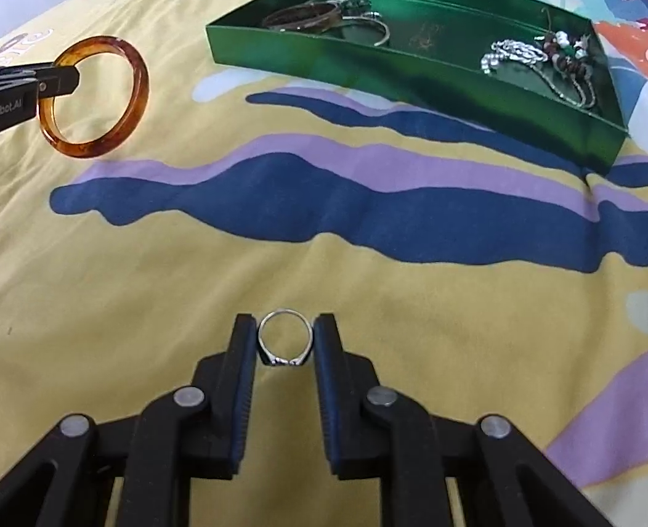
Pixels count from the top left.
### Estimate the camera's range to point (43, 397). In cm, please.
Around 12.2 cm.

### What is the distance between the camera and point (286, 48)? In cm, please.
That's 22.4 cm.

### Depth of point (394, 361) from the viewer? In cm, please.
It's 13.0 cm away.

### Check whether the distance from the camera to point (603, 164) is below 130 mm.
No

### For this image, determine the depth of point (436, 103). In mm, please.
Roughly 205 mm.

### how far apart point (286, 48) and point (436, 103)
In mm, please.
Straight line: 107 mm.

